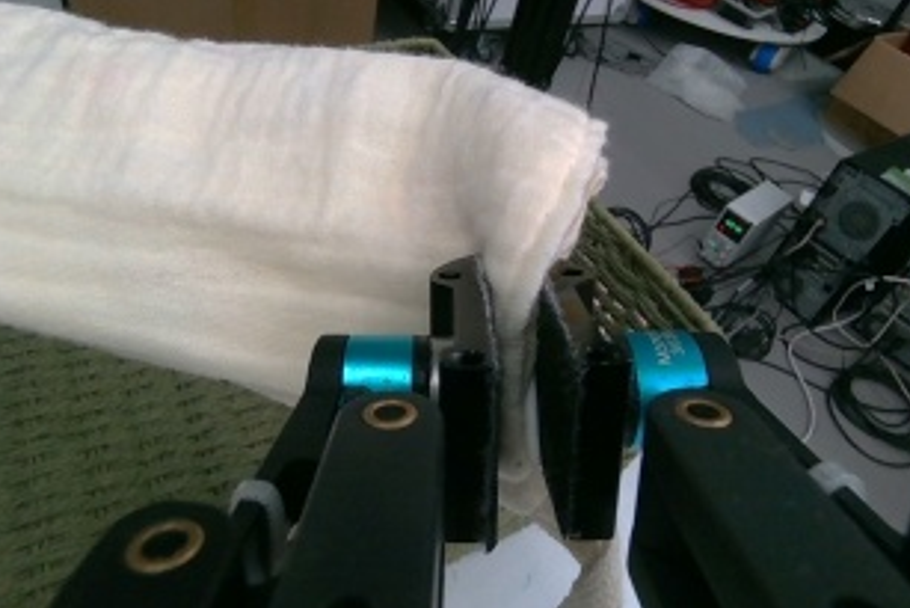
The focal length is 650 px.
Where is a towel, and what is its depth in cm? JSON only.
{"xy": [188, 206], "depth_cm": 15.0}
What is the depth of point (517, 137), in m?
0.123
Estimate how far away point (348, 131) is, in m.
0.152
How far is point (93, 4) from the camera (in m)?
1.466
